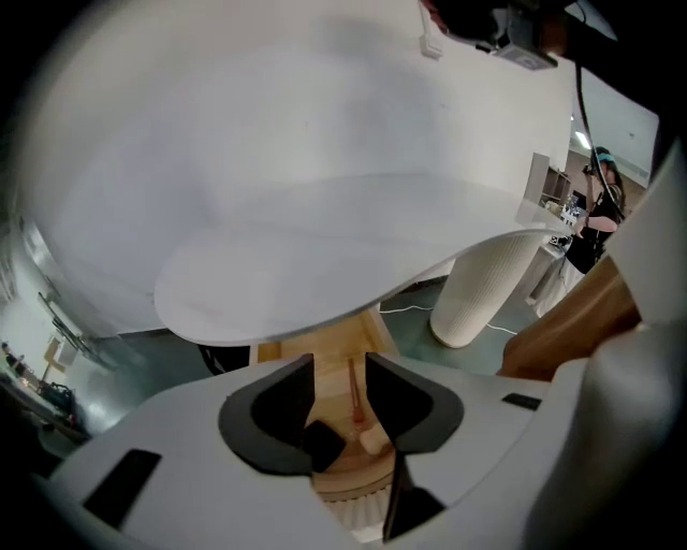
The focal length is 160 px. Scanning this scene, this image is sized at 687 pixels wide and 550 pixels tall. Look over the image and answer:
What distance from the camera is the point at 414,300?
36.77 inches

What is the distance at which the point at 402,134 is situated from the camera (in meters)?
0.49

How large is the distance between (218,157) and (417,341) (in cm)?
118.5

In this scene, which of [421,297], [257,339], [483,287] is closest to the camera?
[257,339]

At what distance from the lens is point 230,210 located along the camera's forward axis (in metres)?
0.58

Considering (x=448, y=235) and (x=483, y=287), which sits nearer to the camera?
(x=448, y=235)

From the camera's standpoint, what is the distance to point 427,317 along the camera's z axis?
0.83m

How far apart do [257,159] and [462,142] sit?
0.87m

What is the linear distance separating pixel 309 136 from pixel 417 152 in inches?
17.00

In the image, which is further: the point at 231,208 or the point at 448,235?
the point at 231,208

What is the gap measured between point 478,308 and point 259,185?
0.96 meters

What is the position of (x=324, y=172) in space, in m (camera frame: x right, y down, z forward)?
(-0.066, -0.395, 0.562)

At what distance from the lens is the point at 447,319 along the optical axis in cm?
62.9

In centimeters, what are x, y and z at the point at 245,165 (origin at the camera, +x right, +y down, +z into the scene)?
(-36.7, -41.5, 49.5)

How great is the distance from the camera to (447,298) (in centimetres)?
61.3

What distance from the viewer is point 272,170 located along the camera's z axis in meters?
0.53

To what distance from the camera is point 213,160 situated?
44.3 centimetres
